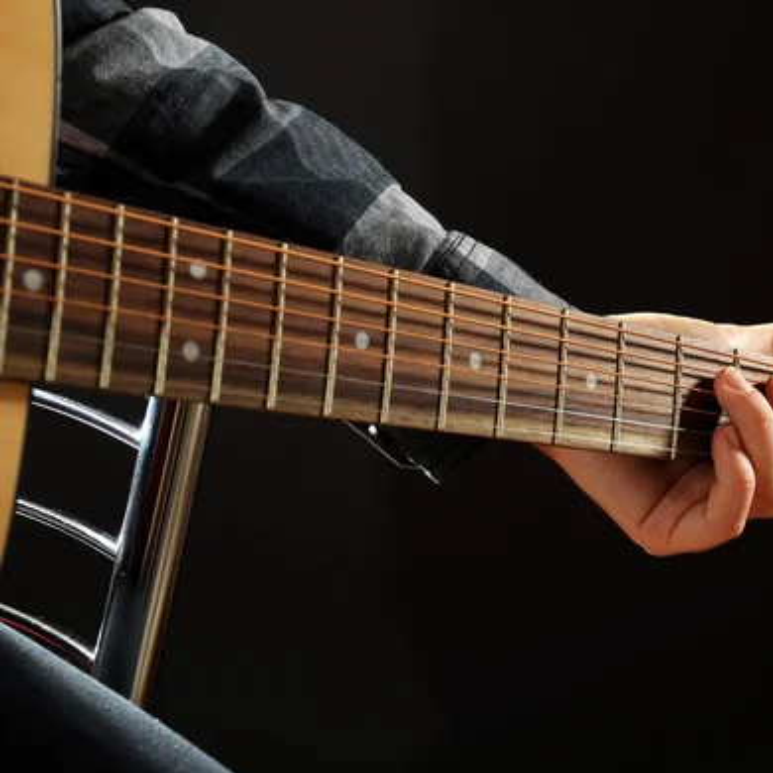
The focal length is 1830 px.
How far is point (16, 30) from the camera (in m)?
0.552
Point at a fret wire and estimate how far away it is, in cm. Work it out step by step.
Position in the image: (58, 288)
Edges: (50, 381), (66, 193)
Apparent span = sqrt((66 - 50)**2 + (381 - 193)**2) = 189 px
True span ~ 5.6 cm
Depth = focal length * true span / apparent span = 1830 * 5.6 / 189 = 54.2 cm
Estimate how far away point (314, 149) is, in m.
0.729
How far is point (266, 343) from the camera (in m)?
0.585
